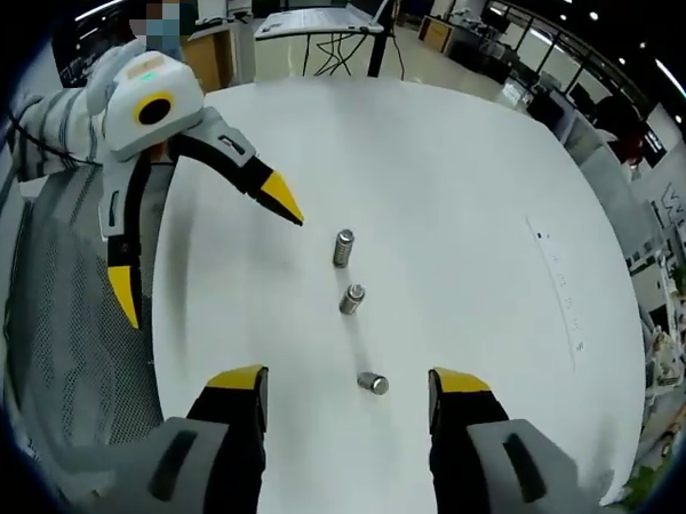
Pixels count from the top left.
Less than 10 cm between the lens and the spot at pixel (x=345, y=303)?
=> no
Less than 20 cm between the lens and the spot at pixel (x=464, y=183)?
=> no
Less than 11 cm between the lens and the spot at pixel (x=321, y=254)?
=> no
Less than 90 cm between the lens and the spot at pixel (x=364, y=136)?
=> yes
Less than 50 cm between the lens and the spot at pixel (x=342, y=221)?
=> yes
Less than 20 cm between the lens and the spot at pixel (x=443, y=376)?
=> yes
